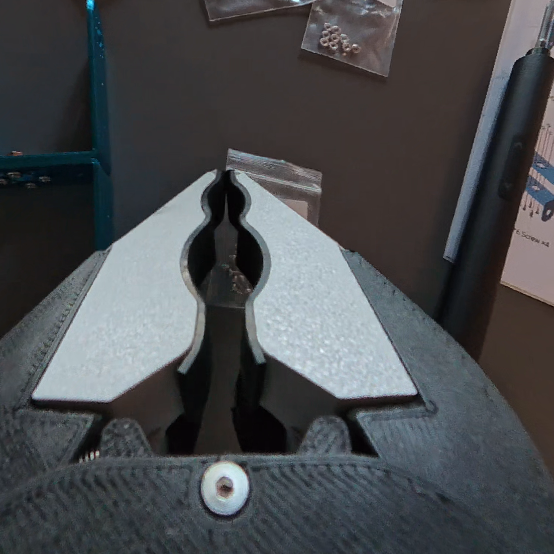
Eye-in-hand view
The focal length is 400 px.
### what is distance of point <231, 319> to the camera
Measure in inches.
6.1 inches.

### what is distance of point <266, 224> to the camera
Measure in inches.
4.1 inches.

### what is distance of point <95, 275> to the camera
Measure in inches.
3.4 inches.

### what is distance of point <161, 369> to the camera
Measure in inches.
2.8 inches.

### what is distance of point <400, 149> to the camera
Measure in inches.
6.9 inches.

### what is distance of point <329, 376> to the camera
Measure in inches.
2.9 inches.

